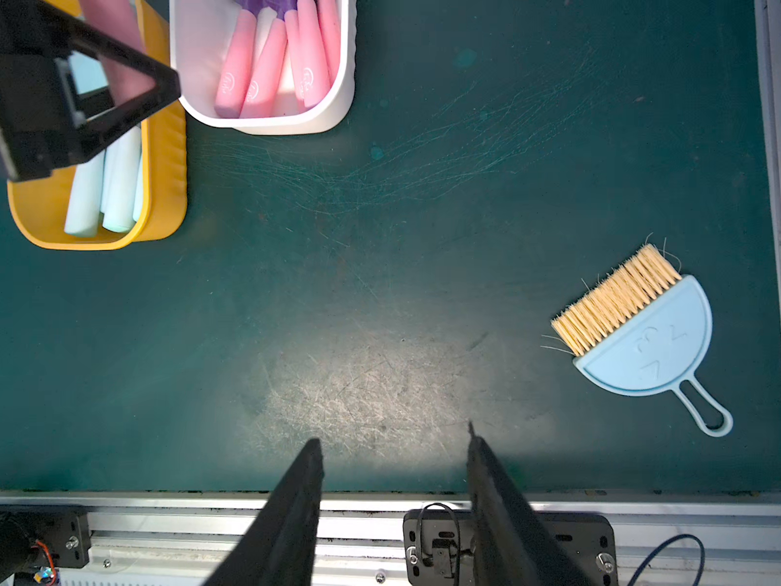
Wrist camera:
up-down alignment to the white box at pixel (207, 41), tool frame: 0.14 m up
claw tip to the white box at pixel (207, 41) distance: 0.40 m
